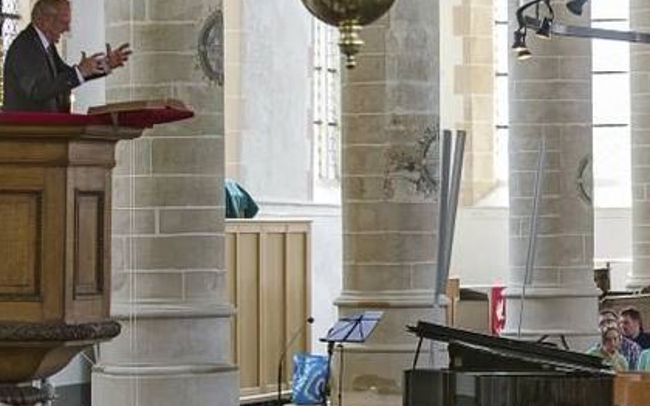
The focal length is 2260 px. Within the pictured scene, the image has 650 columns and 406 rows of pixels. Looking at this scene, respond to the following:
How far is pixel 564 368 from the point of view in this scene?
1471cm

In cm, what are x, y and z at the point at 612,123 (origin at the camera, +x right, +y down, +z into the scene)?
(410, -114, 3217)

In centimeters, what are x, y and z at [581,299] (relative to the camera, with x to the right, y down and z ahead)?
(241, 91, 2119)

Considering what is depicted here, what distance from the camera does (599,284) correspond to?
2778 cm

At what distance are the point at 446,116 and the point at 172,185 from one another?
18121 mm

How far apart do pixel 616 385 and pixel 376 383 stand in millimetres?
1881

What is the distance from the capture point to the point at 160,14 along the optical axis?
14100mm

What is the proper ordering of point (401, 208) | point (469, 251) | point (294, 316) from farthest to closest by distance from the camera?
point (469, 251) > point (294, 316) > point (401, 208)

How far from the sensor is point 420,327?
14.1 metres

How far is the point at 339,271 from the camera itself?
29.7 m

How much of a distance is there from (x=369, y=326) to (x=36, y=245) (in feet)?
14.3

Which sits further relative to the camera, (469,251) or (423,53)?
(469,251)

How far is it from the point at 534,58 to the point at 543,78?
0.77 feet

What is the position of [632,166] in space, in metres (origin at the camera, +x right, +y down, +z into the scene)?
(3.37, -0.40, 24.66)

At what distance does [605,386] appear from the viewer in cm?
1428

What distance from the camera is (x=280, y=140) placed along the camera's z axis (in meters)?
28.2

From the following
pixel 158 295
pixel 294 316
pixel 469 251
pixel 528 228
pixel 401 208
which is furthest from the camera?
pixel 469 251

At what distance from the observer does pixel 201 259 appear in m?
14.2

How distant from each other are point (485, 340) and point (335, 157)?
1616 centimetres

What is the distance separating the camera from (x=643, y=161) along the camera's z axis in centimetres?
2476

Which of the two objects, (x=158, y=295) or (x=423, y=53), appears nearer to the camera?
(x=158, y=295)

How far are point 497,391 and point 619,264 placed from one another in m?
17.3

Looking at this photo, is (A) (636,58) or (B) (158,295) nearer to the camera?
(B) (158,295)
